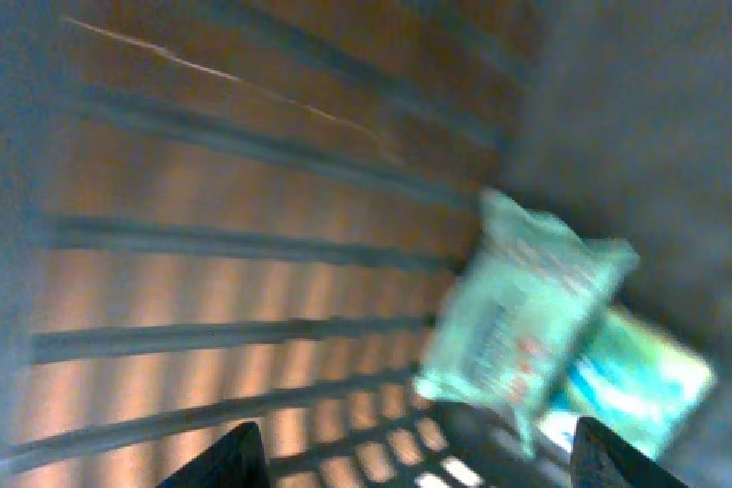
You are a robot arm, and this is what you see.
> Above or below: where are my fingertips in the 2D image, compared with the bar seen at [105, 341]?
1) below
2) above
1
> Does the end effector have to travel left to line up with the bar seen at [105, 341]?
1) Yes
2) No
1
